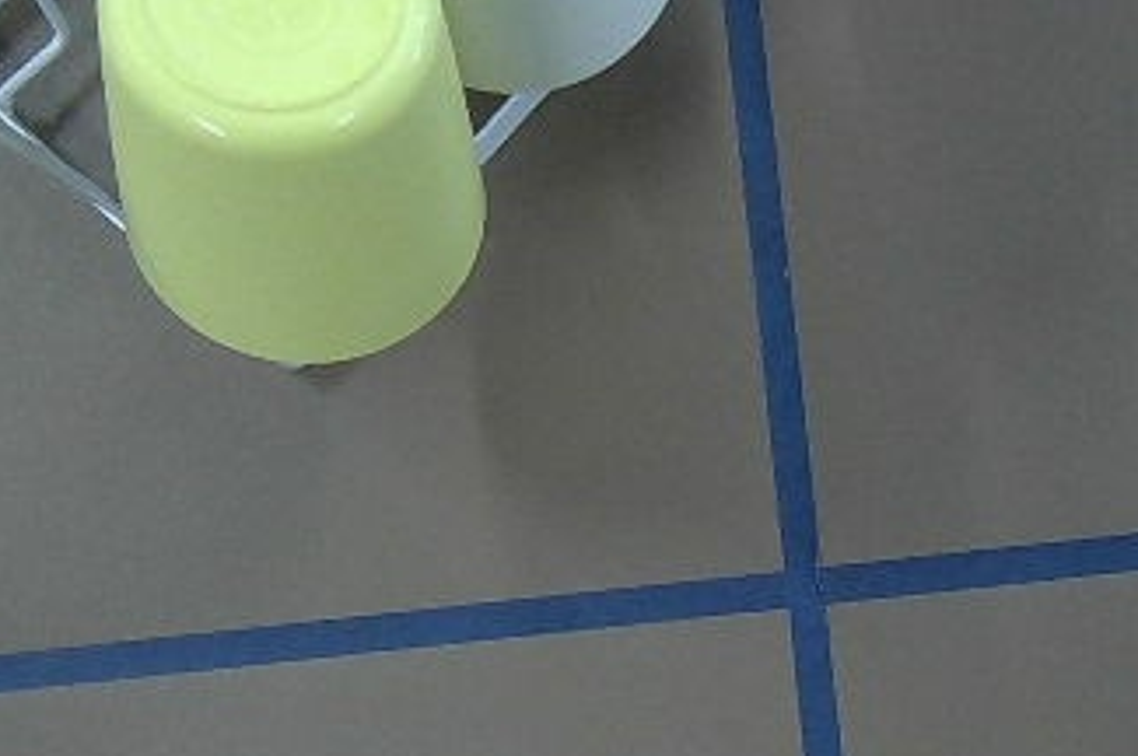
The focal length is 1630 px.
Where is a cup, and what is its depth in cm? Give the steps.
Pixel: (302, 190)
Edge pixels: (112, 147), (455, 78)
Apparent size = √((455 − 112)² + (147 − 78)²) = 350 px
Actual size ≈ 6.3 cm
Distance from the camera = focal length × actual size ÷ apparent size = 1630 × 6.3 ÷ 350 = 29.3 cm
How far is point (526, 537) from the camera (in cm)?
42.7
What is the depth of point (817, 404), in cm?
42.8
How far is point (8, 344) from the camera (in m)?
0.433
